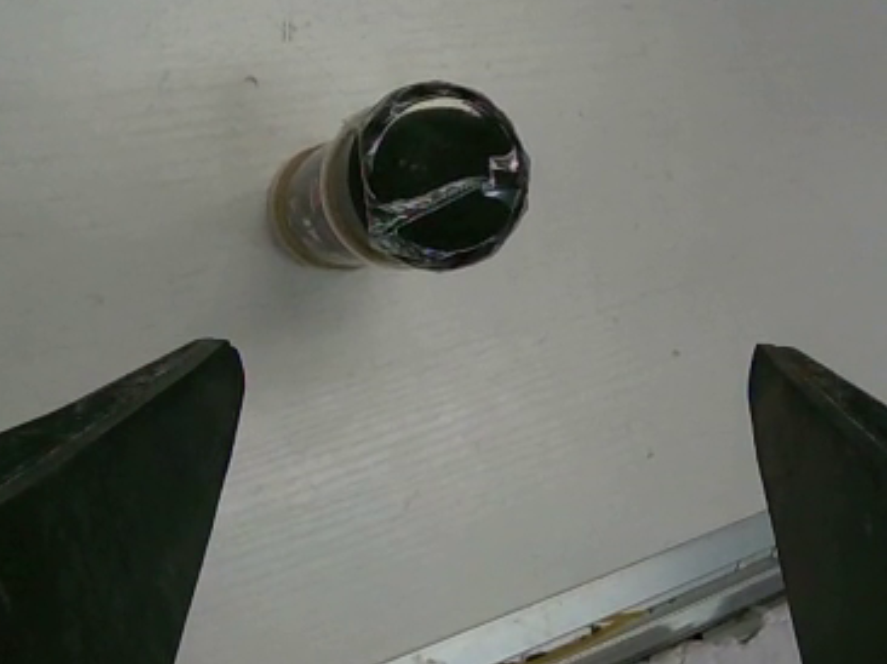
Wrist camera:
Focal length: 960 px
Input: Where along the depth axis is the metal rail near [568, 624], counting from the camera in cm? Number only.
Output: 33
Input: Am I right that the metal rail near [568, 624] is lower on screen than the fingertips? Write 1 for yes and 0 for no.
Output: 1
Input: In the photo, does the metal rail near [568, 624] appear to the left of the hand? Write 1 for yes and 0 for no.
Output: 0
